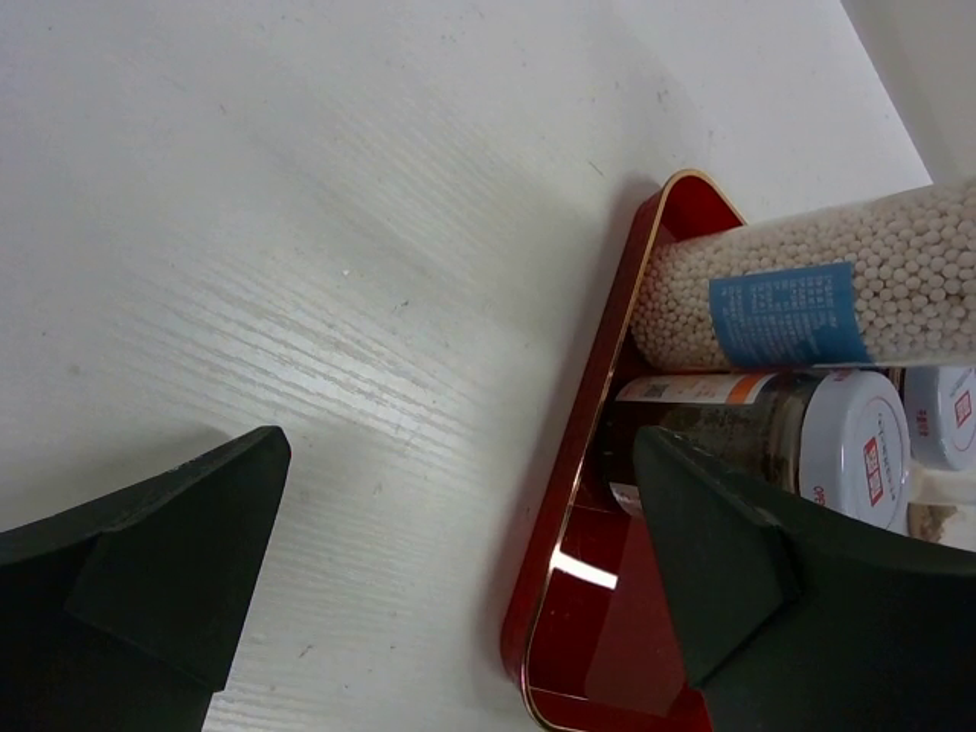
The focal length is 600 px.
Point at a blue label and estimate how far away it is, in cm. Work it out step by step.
Position in the image: (790, 316)
Opposite edges: (716, 331), (855, 313)
Apparent span = sqrt((855 - 716)^2 + (331 - 313)^2) = 140 px
Actual span: about 4.8 cm
Depth = focal length * actual span / apparent span = 600 * 4.8 / 140 = 20.6 cm
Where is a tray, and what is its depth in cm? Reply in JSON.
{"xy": [590, 654], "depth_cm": 24.6}
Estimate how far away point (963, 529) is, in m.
0.567
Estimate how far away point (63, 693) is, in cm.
7.6
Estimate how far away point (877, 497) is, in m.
0.190
